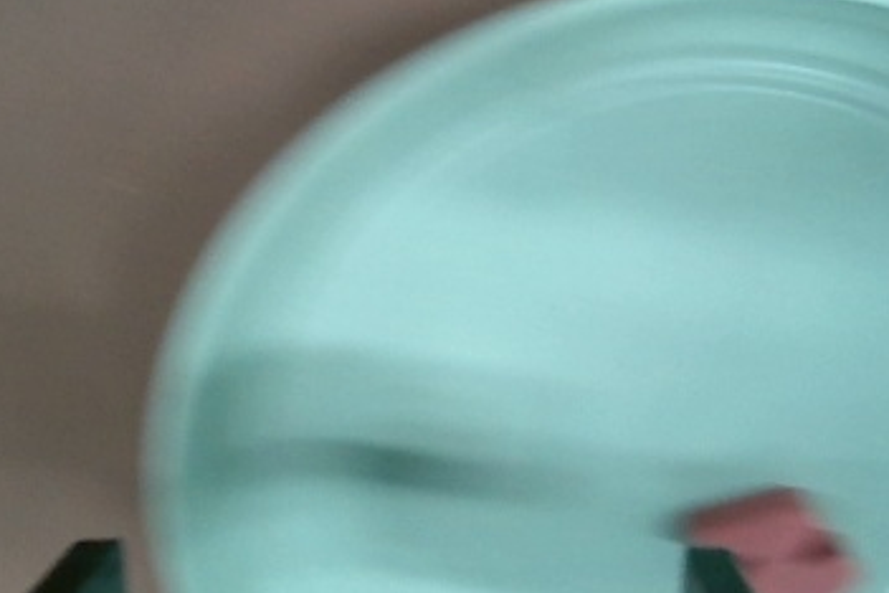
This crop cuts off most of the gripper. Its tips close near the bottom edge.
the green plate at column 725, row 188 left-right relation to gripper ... Right
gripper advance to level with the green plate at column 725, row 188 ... 2 cm
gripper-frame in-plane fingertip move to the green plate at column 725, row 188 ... 6 cm to the right, then 6 cm up
